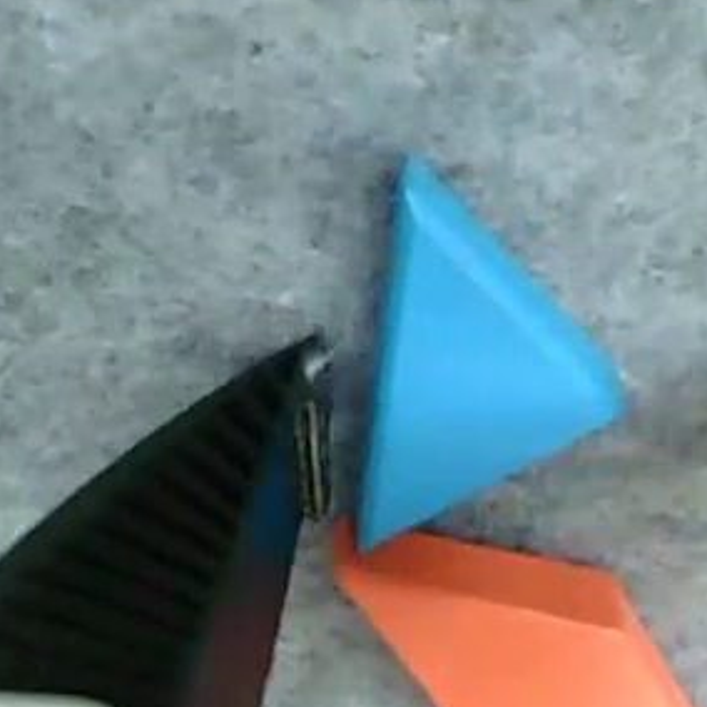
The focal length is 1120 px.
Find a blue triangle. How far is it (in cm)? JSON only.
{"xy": [461, 359], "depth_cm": 10.7}
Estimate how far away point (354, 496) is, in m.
0.129
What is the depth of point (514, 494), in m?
0.130
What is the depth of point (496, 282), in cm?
10.3
